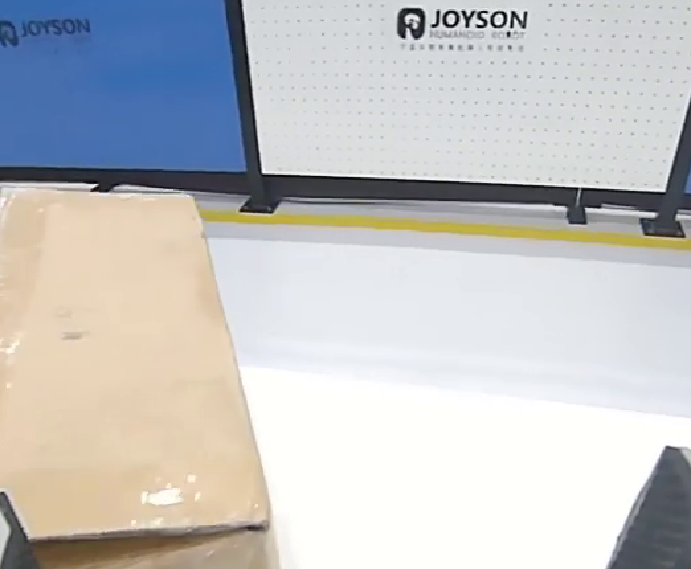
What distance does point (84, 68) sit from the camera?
2.60 m

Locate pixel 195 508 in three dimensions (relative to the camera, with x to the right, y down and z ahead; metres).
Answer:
(-0.052, 0.078, 0.211)

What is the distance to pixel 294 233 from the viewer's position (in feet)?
7.88

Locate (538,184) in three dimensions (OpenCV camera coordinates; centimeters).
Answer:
(71.4, -34.6, 245.5)

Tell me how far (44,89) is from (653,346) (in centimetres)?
239.9

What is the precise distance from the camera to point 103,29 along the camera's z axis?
8.273 feet

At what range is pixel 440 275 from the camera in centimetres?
207.8

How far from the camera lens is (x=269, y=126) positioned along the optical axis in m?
2.59

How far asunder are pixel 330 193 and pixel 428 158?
1.349ft

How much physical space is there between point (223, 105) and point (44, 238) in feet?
7.41

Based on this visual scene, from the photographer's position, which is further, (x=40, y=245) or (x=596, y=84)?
(x=596, y=84)

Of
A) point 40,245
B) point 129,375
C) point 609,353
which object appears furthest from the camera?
point 609,353

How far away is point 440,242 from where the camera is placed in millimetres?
2288

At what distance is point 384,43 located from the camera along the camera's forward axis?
2.36 m

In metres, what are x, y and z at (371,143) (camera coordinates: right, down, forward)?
(0.099, -0.495, 2.532)

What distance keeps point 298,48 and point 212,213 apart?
674mm

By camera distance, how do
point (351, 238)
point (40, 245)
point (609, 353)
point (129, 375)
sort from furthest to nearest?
point (351, 238) → point (609, 353) → point (40, 245) → point (129, 375)

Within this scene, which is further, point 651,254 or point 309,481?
point 651,254

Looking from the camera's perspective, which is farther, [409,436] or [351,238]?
[351,238]

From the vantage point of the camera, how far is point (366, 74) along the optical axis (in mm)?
2423

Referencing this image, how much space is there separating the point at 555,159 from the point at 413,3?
715mm

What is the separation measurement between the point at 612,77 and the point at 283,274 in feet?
4.17

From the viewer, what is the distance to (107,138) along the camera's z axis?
2716 mm
